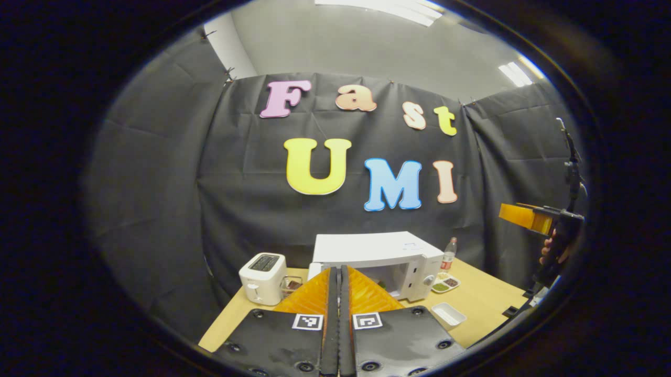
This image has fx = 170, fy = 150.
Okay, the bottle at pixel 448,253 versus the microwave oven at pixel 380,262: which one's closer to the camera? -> microwave oven
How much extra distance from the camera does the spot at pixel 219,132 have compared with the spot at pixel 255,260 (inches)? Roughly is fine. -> 7
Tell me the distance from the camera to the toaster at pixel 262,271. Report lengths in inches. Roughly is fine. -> 19
